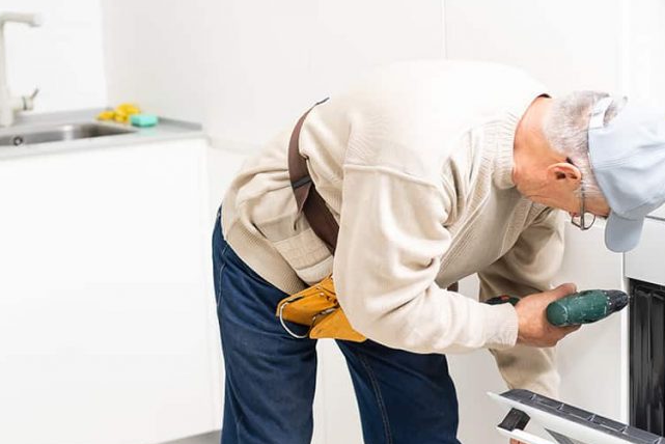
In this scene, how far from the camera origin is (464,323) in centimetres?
207

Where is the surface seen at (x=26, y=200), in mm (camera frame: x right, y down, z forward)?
(-736, -51, 3292)

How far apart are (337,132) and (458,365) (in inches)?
30.1

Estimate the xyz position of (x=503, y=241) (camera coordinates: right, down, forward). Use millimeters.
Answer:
(287, 32, 2261)

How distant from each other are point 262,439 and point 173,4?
1.55 metres

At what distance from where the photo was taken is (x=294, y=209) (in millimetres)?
2252

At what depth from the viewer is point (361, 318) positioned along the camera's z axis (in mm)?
2047

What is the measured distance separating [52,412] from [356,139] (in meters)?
1.66

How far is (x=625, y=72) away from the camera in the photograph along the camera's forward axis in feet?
7.41

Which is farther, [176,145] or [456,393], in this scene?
[176,145]

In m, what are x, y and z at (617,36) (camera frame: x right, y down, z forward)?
(0.47, -0.31, 2.25)

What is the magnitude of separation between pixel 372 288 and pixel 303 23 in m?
1.21

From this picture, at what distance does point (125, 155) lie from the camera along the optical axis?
342 centimetres

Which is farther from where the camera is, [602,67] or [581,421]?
[602,67]

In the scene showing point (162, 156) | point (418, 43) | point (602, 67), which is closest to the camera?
point (602, 67)

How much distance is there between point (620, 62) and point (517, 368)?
0.57 meters

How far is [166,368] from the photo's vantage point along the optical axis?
357 centimetres

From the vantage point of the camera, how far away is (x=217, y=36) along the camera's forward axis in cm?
341

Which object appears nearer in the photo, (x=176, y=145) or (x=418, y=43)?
(x=418, y=43)

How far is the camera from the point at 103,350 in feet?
11.3

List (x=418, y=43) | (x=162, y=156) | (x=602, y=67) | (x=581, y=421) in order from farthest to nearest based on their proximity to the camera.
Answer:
(x=162, y=156)
(x=418, y=43)
(x=602, y=67)
(x=581, y=421)

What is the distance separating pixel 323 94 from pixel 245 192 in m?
0.78

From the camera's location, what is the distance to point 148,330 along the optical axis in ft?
11.6
